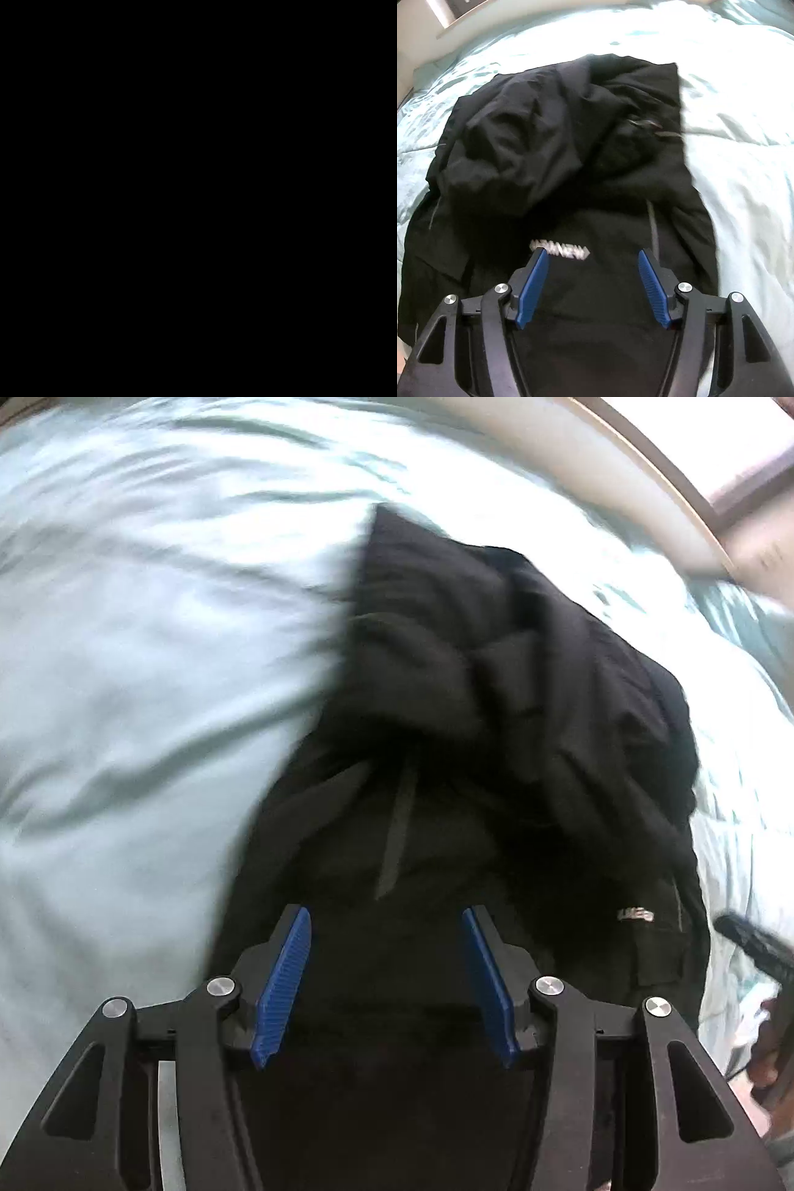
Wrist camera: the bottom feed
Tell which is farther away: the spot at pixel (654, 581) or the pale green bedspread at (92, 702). the spot at pixel (654, 581)
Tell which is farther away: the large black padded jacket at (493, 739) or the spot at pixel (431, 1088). the large black padded jacket at (493, 739)
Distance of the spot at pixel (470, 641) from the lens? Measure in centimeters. about 25.7 cm
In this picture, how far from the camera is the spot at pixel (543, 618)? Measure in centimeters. about 25.9 cm
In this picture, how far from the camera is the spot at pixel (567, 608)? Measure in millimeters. about 276 mm
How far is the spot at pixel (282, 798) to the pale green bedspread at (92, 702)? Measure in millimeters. about 136 mm
